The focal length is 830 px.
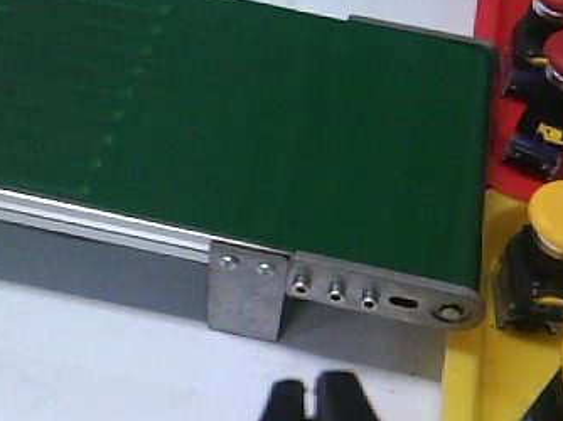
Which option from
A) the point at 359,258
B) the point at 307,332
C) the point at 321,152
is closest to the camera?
the point at 359,258

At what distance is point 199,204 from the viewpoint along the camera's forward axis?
34.2 cm

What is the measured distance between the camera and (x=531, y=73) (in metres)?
0.470

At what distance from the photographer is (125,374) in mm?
368

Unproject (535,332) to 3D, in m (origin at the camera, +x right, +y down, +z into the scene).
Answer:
(0.121, 0.058, 0.394)

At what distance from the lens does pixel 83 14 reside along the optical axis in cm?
40.3

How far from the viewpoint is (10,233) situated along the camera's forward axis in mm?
408

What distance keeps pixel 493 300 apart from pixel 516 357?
30mm

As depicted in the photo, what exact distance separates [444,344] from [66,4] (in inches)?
9.59

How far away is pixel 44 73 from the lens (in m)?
0.378

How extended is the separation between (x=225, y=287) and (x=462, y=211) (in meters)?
0.106

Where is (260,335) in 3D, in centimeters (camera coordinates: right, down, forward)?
(-1.0, 5.8, 38.2)

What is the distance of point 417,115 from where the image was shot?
0.383 meters

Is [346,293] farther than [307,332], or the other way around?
[307,332]

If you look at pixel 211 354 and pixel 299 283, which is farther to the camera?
pixel 211 354

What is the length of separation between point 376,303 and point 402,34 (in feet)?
0.500

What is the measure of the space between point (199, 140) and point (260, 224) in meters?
0.051

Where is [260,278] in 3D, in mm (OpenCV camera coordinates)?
(-9, 28, 344)

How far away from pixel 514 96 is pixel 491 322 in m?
0.156

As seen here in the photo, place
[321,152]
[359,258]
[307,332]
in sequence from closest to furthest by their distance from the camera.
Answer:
[359,258] → [321,152] → [307,332]

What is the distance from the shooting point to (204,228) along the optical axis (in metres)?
0.335

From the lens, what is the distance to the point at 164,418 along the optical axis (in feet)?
1.172

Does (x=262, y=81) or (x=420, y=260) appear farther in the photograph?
(x=262, y=81)
